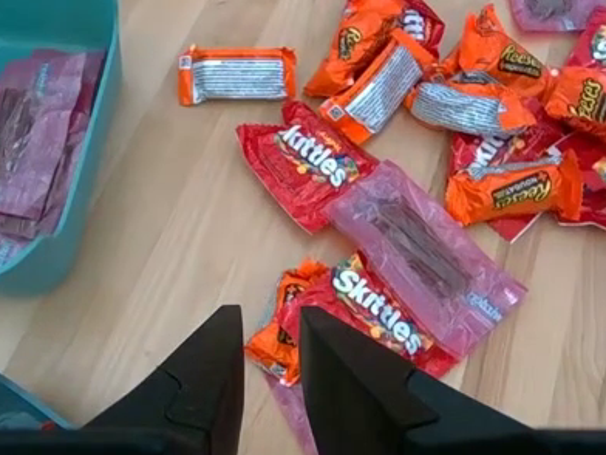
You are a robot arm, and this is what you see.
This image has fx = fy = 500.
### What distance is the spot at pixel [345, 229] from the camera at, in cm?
About 29.4 centimetres from the camera.

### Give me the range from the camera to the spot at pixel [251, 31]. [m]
0.355 metres.

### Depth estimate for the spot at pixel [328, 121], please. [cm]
The depth is 32.1 centimetres.

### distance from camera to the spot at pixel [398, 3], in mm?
Depth: 327 millimetres.

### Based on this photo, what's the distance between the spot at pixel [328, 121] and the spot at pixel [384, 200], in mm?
approx 61 millimetres

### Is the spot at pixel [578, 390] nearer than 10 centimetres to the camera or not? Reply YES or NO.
NO.

